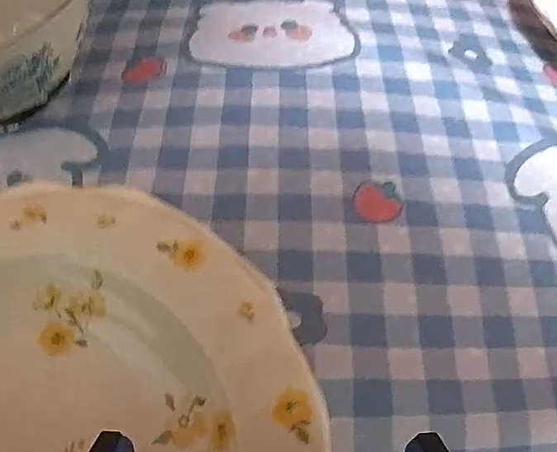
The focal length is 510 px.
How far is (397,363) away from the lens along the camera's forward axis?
0.194 m

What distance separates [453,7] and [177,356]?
310mm

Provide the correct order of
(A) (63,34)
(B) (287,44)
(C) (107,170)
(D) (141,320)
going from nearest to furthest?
1. (D) (141,320)
2. (A) (63,34)
3. (C) (107,170)
4. (B) (287,44)

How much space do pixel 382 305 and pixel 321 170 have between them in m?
0.074

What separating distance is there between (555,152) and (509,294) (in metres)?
0.103

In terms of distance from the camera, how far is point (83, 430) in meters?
0.163

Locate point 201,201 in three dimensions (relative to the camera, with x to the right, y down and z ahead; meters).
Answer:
(-0.035, -0.012, 0.233)

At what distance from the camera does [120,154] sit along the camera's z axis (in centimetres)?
24.9

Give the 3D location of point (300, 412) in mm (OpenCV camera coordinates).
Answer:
(7, 55, 142)

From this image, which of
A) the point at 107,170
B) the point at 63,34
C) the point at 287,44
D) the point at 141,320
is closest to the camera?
the point at 141,320

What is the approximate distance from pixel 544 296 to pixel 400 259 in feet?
0.235

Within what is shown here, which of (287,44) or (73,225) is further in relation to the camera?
(287,44)

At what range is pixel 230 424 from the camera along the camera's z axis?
5.67 inches

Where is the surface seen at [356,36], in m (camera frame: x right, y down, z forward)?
(0.048, -0.120, 0.302)

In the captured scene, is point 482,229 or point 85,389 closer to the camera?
point 85,389

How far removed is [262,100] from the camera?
0.884 ft

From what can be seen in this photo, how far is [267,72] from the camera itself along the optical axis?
11.11 inches

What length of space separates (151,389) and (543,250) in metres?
0.190

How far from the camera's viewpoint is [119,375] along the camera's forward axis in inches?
6.71

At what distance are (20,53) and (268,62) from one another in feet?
0.459

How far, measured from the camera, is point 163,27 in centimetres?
30.8

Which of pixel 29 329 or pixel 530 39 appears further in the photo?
pixel 530 39

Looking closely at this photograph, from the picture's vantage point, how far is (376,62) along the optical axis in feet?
0.953
